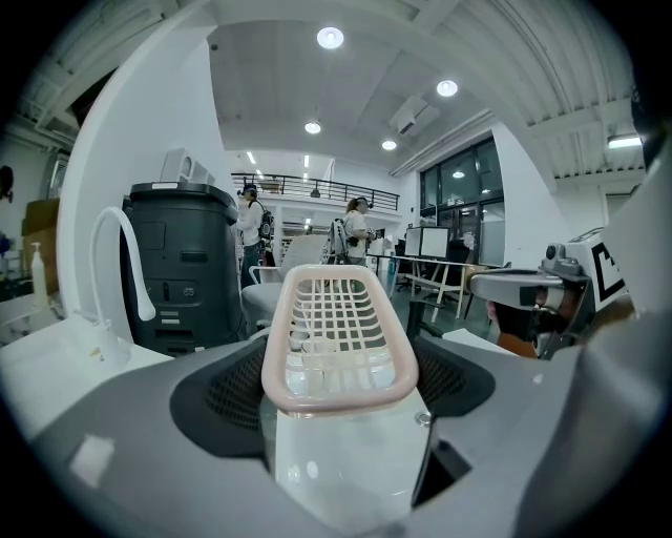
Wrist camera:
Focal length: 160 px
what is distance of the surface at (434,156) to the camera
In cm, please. about 422.7cm
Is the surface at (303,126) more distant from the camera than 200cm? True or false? true
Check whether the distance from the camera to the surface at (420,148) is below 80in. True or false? false
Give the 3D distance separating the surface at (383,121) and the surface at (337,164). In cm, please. about 235.4cm
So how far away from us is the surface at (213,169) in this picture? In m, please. about 1.985m
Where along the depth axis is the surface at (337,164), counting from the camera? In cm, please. about 565.0cm
